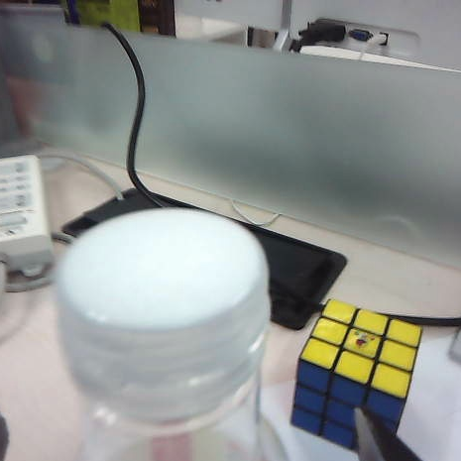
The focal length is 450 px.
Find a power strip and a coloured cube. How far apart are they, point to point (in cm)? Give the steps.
Power strip: pixel (12, 230), depth ≈ 37.5 cm
Coloured cube: pixel (358, 356), depth ≈ 24.6 cm
Offset in the image plane ≈ 25.8 cm
Depth offset = 37.5 - 24.6 = 12.9 cm
Straight-line distance = √(offset in the image plane² + depth offset²) = √(25.8² + 12.9²) = 28.8 cm
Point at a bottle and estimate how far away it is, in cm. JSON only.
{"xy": [162, 288], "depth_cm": 7.5}
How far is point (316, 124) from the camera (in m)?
0.419
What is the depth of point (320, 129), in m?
0.419
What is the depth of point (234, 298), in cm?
7.4
